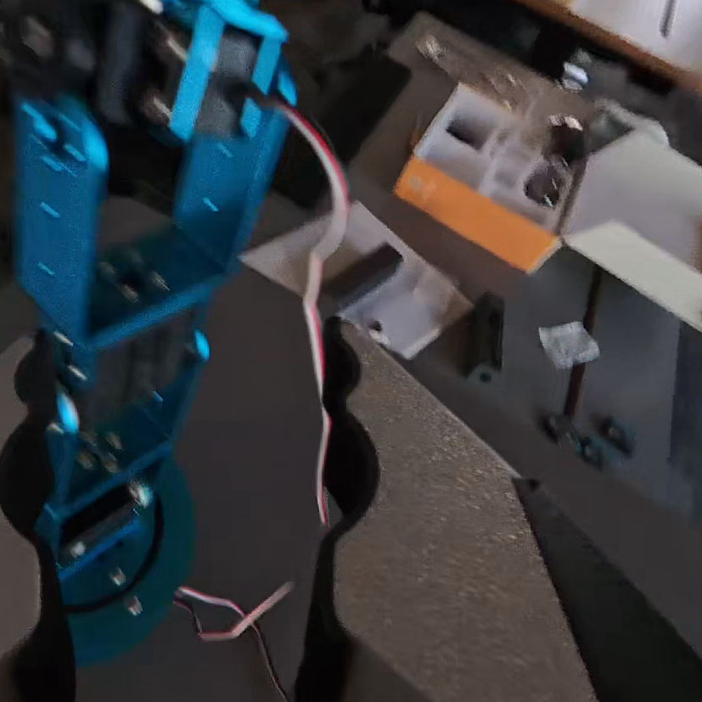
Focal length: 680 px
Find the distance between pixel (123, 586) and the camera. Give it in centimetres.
28

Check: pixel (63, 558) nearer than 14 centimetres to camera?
No.

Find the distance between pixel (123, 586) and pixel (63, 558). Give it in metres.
0.04

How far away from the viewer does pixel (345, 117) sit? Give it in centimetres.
141

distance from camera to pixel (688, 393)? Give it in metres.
2.57

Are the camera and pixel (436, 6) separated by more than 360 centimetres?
No.

